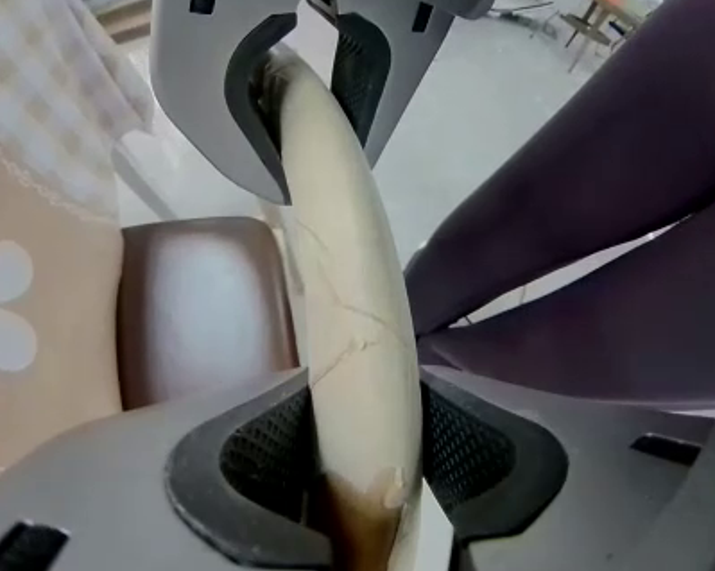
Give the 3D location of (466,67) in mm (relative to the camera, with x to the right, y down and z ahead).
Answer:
(619, -1188, 1136)

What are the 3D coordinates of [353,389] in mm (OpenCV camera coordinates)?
(-1, 28, 73)

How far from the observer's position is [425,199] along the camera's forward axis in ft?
3.02

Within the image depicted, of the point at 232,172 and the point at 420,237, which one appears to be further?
the point at 420,237

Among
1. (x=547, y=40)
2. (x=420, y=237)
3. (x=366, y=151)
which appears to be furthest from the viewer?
(x=547, y=40)

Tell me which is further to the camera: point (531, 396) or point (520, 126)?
point (520, 126)

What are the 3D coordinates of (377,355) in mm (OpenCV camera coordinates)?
(5, 19, 73)

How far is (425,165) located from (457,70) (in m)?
0.75

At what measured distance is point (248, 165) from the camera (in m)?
0.10

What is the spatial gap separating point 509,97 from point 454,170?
734 millimetres

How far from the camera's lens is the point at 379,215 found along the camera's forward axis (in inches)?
3.33

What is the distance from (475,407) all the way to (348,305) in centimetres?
4.5

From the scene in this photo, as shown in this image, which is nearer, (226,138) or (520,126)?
(226,138)

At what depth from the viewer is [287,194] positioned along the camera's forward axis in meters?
0.12

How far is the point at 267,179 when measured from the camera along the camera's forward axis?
4.15 inches

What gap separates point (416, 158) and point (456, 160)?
17.2 cm

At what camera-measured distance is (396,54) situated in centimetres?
7.5

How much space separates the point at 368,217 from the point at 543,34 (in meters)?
3.03

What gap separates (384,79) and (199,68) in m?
0.07

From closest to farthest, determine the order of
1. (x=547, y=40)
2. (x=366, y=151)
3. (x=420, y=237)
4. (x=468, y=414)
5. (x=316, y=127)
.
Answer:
(x=468, y=414), (x=316, y=127), (x=366, y=151), (x=420, y=237), (x=547, y=40)

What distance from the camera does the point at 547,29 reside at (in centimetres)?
148.3

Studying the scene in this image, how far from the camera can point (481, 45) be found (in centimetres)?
122.0

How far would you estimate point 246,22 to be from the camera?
0.159 ft
